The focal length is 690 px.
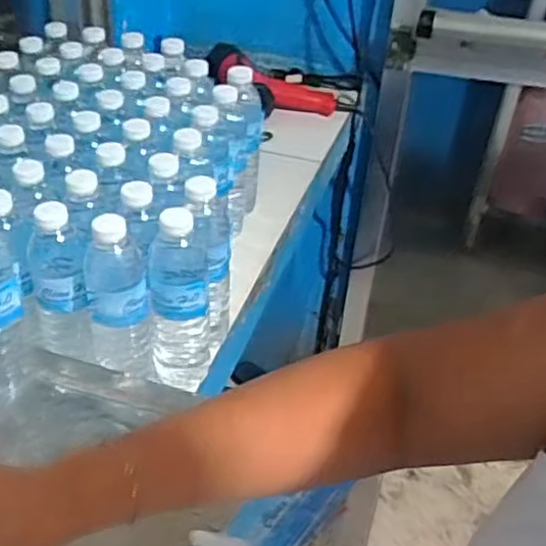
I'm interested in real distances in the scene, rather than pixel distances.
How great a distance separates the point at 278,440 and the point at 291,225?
654mm

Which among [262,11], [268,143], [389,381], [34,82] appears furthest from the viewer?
[262,11]

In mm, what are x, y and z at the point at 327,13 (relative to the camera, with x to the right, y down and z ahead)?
(96, -476, 1344)

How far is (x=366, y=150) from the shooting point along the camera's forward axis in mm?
1416

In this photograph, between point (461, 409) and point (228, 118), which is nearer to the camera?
point (461, 409)

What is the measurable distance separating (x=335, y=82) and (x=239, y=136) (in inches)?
20.25

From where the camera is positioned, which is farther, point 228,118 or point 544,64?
point 544,64

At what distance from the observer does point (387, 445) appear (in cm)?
41.5

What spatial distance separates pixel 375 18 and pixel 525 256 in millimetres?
1263

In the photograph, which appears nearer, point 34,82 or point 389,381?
point 389,381

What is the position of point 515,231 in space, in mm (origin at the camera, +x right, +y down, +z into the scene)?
(793, -132, 2403)

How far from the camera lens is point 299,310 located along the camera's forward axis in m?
1.694

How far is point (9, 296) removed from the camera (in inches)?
23.53

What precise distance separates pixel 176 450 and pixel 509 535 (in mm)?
178

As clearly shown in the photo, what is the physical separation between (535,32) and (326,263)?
64.8cm

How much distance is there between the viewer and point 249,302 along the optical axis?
90.0cm

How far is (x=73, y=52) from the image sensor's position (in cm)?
97.3

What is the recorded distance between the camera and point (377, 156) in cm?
142.6

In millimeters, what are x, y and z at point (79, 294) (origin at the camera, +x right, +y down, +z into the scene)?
(-193, 21, 676)

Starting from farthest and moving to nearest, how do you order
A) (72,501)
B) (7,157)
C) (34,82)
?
(34,82) → (7,157) → (72,501)

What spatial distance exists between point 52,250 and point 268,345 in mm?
1073

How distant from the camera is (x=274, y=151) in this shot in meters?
1.178

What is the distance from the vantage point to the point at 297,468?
1.357 ft
